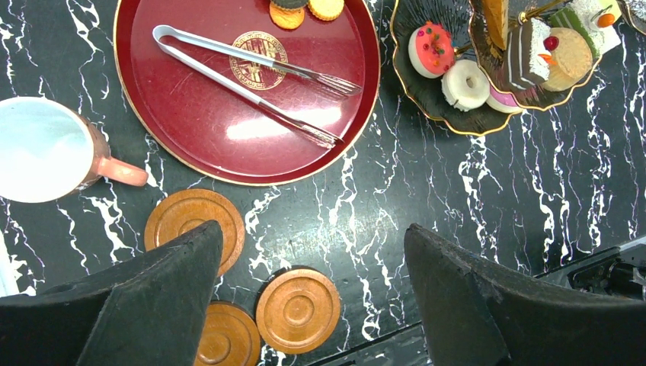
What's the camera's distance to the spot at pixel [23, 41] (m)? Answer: The spot at pixel [23, 41] sits 0.332 m from the camera.
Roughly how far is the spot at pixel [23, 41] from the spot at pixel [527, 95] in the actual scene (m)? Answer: Going straight from the spot at pixel [23, 41] to the spot at pixel [527, 95] covers 0.530 m.
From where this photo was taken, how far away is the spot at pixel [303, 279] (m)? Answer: The range from the camera to the spot at pixel [303, 279] is 0.418 m.
